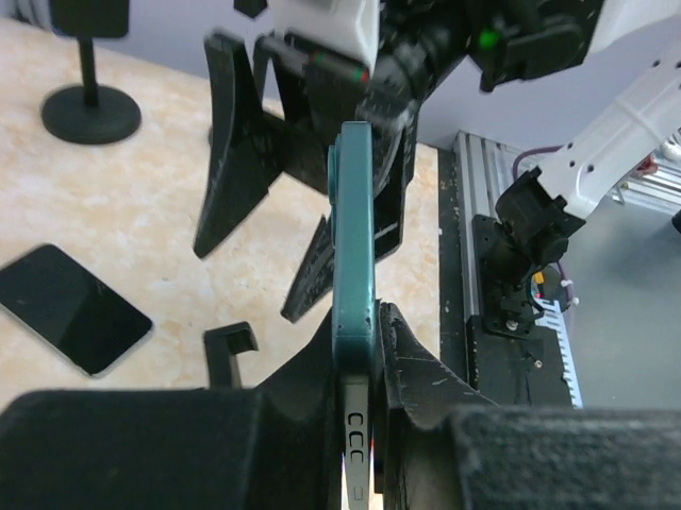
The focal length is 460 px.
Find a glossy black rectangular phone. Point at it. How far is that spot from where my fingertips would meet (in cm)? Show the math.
Where the fingertips would meet: at (364, 314), depth ≈ 14.9 cm
Glossy black rectangular phone: at (54, 296), depth ≈ 42.1 cm
Ahead = object depth - fingertip depth = 42.1 - 14.9 = 27.2 cm
Right of the fingertips ≈ -28.6 cm
Down from the fingertips ≈ 1.9 cm
Total distance = √(ahead² + right² + down²) = √(27.2² + (-28.6)² + 1.9²) = 39.5 cm
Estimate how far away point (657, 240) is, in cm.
76.7
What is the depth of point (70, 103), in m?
0.571
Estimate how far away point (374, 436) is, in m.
0.103
